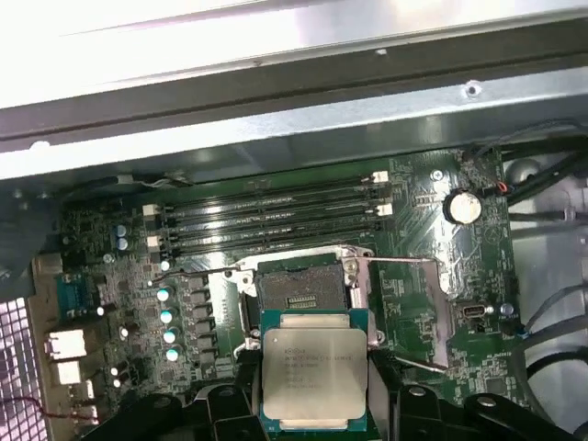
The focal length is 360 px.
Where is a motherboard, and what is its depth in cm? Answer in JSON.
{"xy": [175, 271], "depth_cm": 25.3}
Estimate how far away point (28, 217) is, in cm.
19.4
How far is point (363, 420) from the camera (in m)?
0.14
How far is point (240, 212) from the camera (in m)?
0.25
